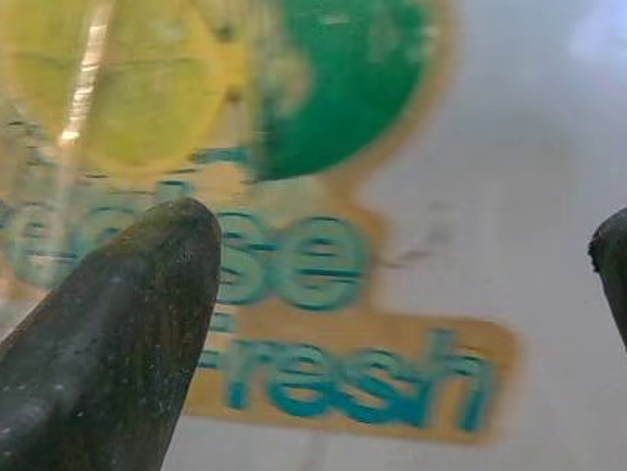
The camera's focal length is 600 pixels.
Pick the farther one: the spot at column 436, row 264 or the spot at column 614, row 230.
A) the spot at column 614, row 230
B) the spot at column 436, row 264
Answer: B
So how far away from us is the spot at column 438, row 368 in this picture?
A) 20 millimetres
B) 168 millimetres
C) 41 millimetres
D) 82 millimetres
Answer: B
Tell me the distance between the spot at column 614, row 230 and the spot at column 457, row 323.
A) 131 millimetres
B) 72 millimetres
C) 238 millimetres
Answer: B
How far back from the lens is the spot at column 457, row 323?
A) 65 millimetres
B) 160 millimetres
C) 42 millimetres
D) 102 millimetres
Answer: B
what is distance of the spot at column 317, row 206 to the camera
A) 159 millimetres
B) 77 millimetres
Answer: A
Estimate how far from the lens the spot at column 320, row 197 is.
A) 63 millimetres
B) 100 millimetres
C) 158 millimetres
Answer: C
